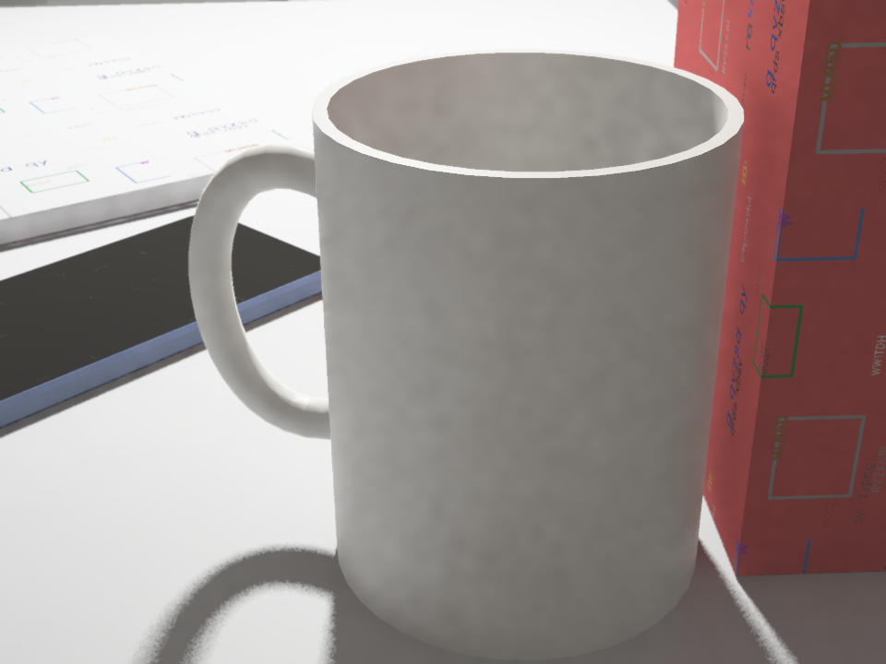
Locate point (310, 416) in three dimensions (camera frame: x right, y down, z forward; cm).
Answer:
(-3.2, 2.0, 29.4)

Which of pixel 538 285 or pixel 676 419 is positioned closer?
pixel 538 285

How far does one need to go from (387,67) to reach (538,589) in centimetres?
11.7

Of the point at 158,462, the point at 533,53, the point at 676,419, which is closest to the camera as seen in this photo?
the point at 676,419

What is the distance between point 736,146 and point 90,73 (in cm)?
46.4

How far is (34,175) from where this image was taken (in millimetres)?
491

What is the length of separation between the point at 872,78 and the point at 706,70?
0.072m

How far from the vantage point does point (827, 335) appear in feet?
0.834

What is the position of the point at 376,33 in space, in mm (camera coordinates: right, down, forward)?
(-40, -179, 738)

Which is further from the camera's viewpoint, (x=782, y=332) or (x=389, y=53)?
(x=389, y=53)

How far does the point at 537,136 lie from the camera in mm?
292

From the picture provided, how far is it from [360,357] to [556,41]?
511 mm

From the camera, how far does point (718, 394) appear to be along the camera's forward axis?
11.56 inches

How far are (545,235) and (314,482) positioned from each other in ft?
0.421

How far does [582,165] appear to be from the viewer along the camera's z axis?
29.2cm

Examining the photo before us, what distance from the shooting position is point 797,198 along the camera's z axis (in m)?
0.240

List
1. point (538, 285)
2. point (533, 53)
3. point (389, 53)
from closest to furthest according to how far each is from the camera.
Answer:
point (538, 285) < point (533, 53) < point (389, 53)

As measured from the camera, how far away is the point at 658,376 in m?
0.236

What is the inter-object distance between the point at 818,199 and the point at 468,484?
0.289ft

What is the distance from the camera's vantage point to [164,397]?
0.358 metres

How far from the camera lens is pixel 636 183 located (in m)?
0.214

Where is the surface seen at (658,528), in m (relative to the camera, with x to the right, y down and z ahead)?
(0.045, 0.041, 0.256)
